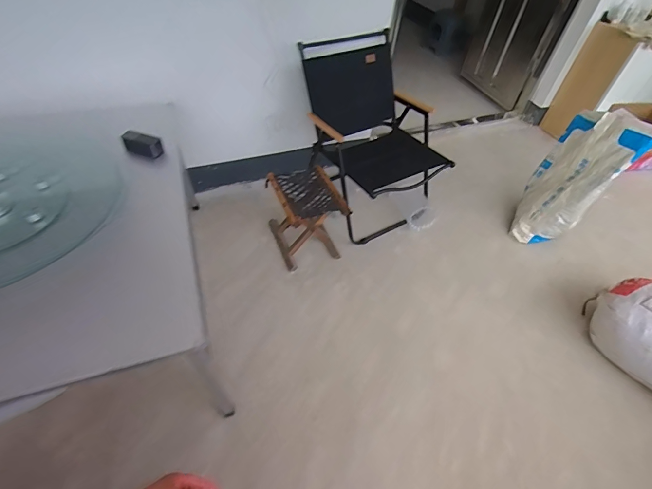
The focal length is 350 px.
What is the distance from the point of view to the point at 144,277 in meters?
1.030

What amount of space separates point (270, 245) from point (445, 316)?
32.74 inches

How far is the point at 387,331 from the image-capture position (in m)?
1.417

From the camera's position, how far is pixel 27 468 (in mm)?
1057

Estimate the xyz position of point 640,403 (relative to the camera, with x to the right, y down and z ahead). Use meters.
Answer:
(1.144, 0.577, 1.290)

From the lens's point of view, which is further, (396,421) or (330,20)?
(330,20)

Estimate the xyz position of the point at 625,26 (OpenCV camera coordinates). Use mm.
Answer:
(1707, -1245, 2019)

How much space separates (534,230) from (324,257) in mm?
1040

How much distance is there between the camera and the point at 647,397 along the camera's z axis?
51.18 inches

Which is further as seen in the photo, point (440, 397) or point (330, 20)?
point (330, 20)

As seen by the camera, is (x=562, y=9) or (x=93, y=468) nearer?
(x=93, y=468)

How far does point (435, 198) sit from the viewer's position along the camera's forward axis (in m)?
1.840

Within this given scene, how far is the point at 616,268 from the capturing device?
1.659 m

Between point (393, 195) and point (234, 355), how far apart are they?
109.8 cm

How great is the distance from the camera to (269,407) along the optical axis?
118.2 cm

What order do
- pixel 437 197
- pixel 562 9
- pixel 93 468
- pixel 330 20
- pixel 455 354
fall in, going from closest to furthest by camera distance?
pixel 93 468 → pixel 455 354 → pixel 330 20 → pixel 437 197 → pixel 562 9

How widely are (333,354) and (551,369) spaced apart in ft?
2.791

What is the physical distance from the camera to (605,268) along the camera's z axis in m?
1.668

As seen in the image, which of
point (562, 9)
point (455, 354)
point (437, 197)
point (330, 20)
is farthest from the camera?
point (562, 9)

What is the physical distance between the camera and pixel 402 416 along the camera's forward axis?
1.202 metres

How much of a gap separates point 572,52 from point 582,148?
1.058 m

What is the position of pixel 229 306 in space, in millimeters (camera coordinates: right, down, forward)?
(-391, 249, 1432)

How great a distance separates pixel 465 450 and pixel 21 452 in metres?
1.383
